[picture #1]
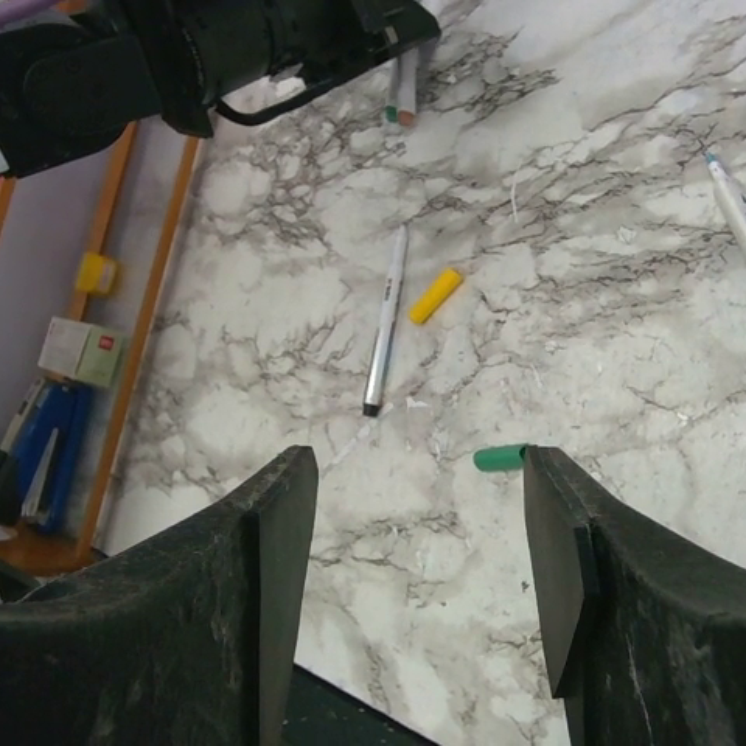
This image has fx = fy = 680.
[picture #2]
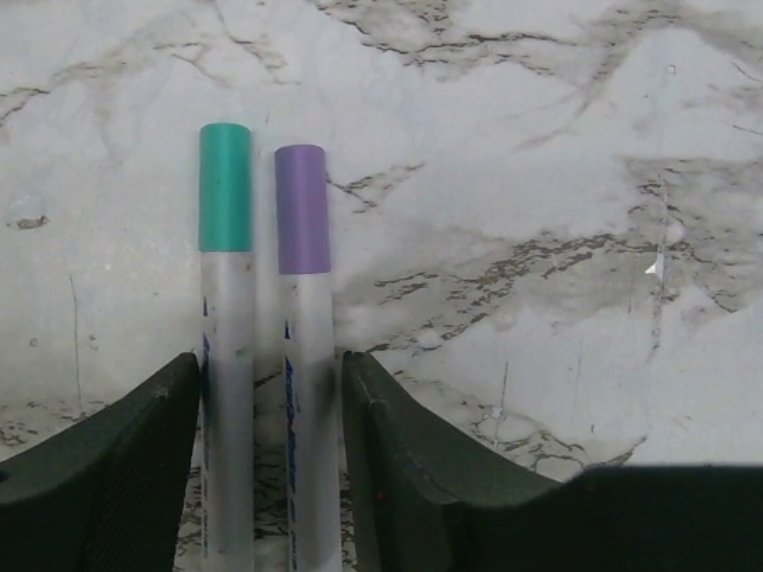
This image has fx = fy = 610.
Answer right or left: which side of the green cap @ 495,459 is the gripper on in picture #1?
left
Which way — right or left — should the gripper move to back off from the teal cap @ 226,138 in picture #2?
right
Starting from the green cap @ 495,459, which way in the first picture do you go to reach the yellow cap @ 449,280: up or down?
up
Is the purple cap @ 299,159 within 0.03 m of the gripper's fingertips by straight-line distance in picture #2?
no
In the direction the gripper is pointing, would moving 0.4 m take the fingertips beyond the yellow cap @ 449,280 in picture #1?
yes
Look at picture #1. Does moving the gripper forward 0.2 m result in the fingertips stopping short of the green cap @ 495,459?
no
